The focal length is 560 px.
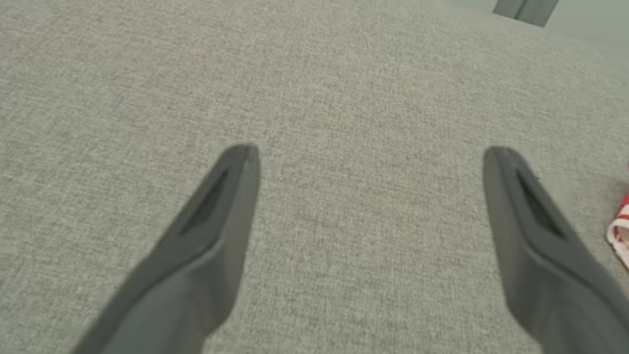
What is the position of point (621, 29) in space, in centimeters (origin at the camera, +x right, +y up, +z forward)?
(40.7, 19.5, 69.0)

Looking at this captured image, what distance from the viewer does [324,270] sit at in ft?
0.656

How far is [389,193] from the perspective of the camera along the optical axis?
0.230 metres

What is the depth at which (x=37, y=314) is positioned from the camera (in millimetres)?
172

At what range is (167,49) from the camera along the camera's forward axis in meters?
0.270

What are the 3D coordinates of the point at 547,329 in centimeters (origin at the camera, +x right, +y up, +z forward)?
(3.2, -2.1, 7.6)

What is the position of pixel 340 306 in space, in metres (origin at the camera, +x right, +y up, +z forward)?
(0.010, -0.043, 0.191)

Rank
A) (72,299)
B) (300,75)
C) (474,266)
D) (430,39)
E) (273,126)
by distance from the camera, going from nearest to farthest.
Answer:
(72,299), (474,266), (273,126), (300,75), (430,39)

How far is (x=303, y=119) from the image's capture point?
253mm

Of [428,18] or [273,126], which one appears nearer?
[273,126]

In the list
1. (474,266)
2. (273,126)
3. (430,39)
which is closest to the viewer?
(474,266)

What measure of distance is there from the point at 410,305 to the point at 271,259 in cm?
5.1

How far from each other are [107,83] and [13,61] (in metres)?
0.042

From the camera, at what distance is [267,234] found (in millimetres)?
205

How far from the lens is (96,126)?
0.226m

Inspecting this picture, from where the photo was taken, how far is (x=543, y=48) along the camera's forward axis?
1.199ft

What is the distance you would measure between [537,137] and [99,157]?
0.207 meters

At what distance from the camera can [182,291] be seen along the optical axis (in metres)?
0.078

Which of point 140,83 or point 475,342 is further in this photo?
point 140,83

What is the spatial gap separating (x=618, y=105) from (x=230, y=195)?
31.0 cm

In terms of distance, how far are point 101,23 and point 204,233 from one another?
22.7cm

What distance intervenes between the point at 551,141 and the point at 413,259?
0.401ft

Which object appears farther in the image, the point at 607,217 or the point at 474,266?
the point at 607,217
